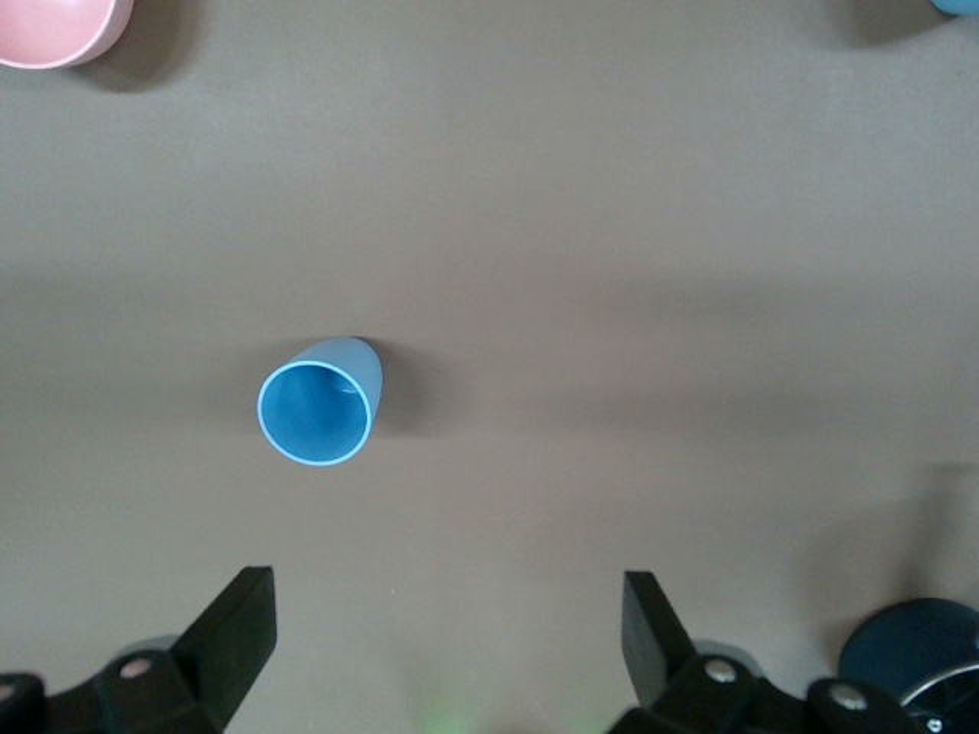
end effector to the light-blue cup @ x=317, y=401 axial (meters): 0.316
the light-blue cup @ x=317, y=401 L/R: left
